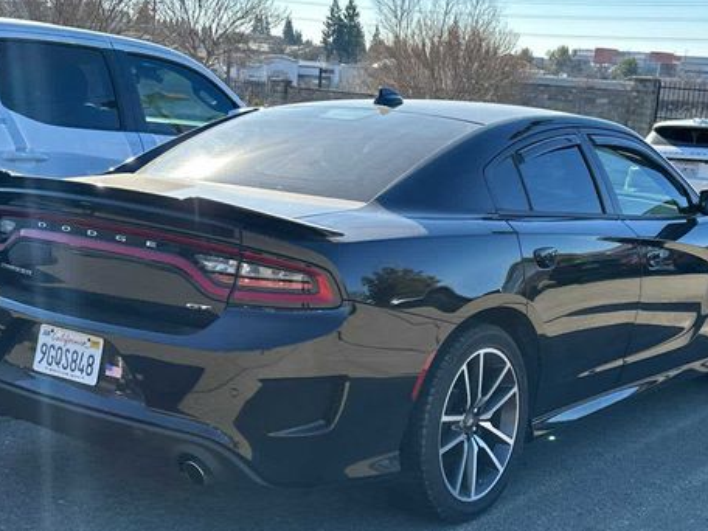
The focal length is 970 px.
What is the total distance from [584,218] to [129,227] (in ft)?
6.90

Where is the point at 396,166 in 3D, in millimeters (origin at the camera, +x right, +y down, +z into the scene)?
(170, -392, 3863)

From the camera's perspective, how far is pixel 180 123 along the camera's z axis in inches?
251

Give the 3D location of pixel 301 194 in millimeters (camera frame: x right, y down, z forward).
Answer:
(-203, -275, 3781)

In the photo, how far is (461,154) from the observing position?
3931 mm

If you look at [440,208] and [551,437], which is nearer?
[440,208]

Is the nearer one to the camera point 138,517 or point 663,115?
point 138,517

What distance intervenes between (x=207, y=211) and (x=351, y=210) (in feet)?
1.94

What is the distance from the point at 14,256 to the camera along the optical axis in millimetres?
3689

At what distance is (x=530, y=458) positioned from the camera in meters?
4.61

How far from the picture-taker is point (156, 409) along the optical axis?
10.4 ft

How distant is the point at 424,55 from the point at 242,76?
1389 cm

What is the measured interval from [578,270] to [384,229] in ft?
3.78

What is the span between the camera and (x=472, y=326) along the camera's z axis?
3664 millimetres

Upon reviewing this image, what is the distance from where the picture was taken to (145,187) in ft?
11.9

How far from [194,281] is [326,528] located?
116 cm

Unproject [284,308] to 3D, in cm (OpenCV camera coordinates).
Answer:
(-22, 14, 311)

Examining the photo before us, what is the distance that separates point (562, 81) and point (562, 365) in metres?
30.0

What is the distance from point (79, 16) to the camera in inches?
1008

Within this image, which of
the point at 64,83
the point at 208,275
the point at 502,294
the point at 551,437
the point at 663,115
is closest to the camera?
the point at 208,275

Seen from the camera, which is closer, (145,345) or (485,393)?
(145,345)

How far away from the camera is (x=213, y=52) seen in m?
39.8

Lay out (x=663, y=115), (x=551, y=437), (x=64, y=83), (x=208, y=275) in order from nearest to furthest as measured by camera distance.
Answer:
(x=208, y=275) < (x=551, y=437) < (x=64, y=83) < (x=663, y=115)
